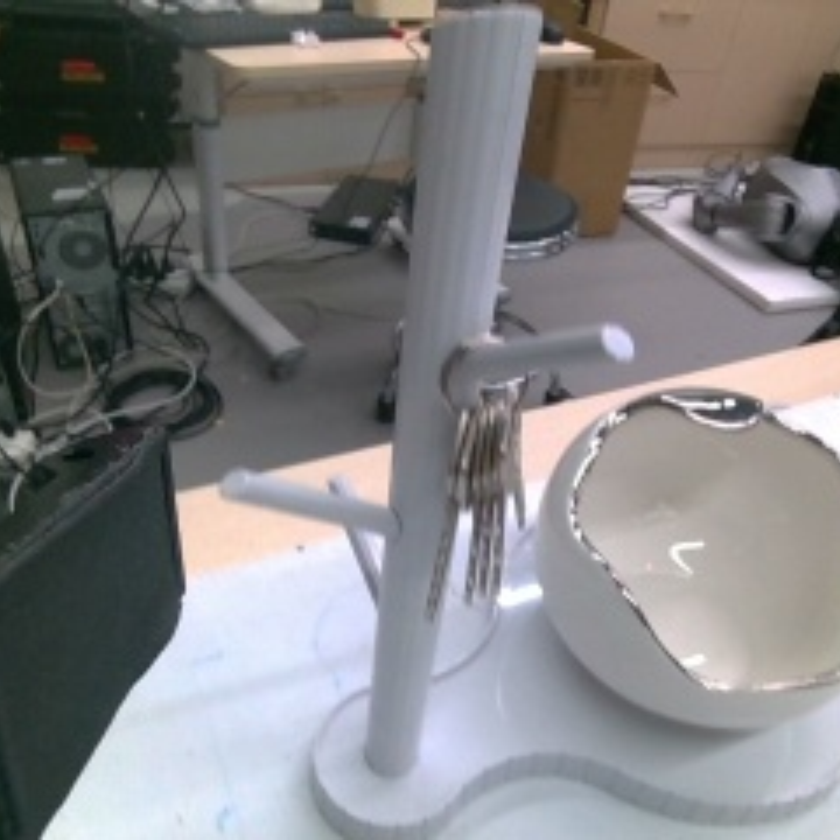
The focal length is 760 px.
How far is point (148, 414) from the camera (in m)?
1.46
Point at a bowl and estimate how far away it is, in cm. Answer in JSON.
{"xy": [705, 512], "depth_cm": 34.9}
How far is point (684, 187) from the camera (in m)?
2.93
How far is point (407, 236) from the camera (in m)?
2.14
